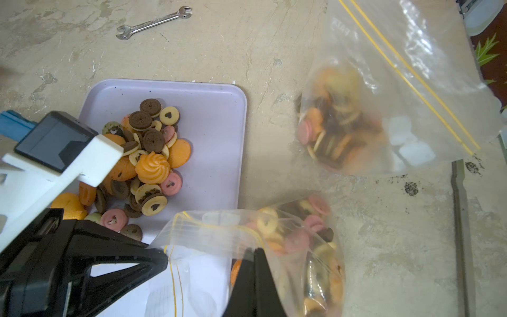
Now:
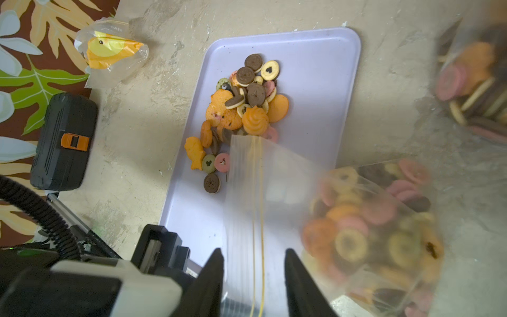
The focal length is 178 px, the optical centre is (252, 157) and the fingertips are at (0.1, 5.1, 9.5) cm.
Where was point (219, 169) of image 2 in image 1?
[109, 228]
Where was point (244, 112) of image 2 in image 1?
[139, 160]
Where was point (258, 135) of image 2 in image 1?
[157, 183]
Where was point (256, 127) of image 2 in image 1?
[153, 175]
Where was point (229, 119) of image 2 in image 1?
[119, 169]
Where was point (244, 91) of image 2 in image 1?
[139, 136]
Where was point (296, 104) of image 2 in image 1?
[197, 149]
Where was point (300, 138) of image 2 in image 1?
[204, 181]
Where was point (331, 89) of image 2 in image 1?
[228, 135]
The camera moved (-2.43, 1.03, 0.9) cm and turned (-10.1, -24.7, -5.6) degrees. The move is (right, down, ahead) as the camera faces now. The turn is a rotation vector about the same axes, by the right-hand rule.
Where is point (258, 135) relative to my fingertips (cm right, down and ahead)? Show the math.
Match in image 1: (157, 183)
Lens distortion: small
With the camera's turn undone = (157, 183) rotated by (10.1, 24.7, 5.6) degrees = (241, 145)
Disparity in x = 241 - 258 = -17 px
Pixels from centre = 241 - 252 = -11 px
Depth = (focal length · move right - pixels from centre · move ahead) / disparity = (178 · (-2.43) - (-11) · 0.9) / (-17) = (-432.54 - (-9.9)) / (-17) = -422.64 / (-17) = 24.9 cm
Right of the camera ≈ 0.9 cm
Down from the camera ≈ -2.9 cm
Offset = (right, down, depth) - fingertips = (0.9, -2.9, 24.9) - (0.1, 5.1, 9.5) = (0.8, -8.0, 15.4) cm
Would closing now pinch that exact spot? no
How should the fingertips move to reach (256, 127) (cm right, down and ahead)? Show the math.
Match in image 1: (153, 175)
Lens distortion: small
With the camera's turn undone = (153, 175) rotated by (10.1, 24.7, 5.6) degrees = (239, 138)
Disparity in x = 239 - 256 = -17 px
Pixels from centre = 239 - 252 = -13 px
Depth = (focal length · move right - pixels from centre · move ahead) / disparity = (178 · (-2.43) - (-13) · 0.9) / (-17) = (-432.54 - (-11.7)) / (-17) = -420.84 / (-17) = 24.8 cm
Right of the camera ≈ 0.5 cm
Down from the camera ≈ -3.9 cm
Offset = (right, down, depth) - fingertips = (0.5, -3.9, 24.8) - (0.1, 5.1, 9.5) = (0.4, -9.0, 15.3) cm
Would closing now pinch that exact spot? no
